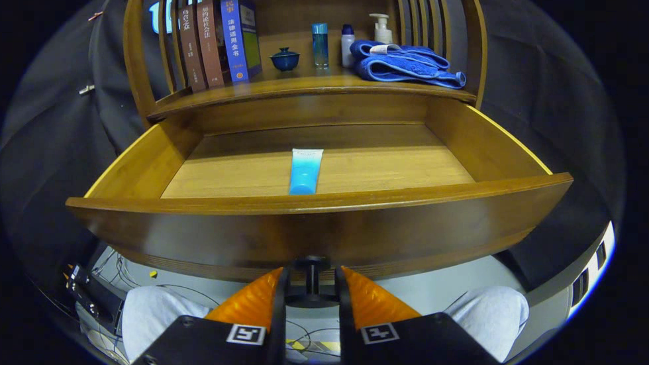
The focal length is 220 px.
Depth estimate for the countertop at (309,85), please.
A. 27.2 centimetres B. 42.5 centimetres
A. 27.2 centimetres
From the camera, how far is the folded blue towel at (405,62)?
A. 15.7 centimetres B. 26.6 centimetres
B. 26.6 centimetres
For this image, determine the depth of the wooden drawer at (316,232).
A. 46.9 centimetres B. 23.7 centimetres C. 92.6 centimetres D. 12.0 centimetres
D. 12.0 centimetres
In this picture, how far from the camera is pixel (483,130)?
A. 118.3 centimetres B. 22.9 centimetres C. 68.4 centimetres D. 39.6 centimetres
B. 22.9 centimetres
